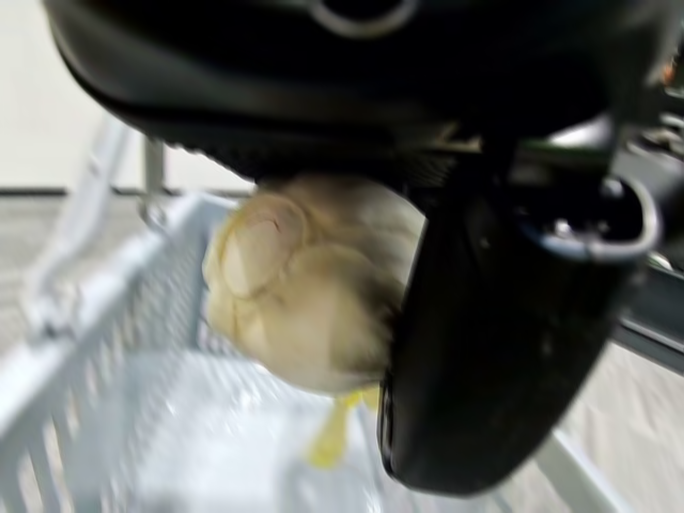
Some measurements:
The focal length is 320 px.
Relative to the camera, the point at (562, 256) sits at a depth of 1.9 inches.
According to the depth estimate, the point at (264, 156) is 2.8 inches from the camera.
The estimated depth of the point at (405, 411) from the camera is 2.8 inches.
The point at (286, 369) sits 3.0 inches from the camera.
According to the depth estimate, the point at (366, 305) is 2.9 inches from the camera.
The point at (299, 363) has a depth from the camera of 2.9 inches.
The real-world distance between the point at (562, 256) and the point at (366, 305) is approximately 1.5 inches.
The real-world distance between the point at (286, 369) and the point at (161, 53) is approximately 2.5 inches.
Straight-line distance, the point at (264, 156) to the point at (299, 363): 1.9 inches.
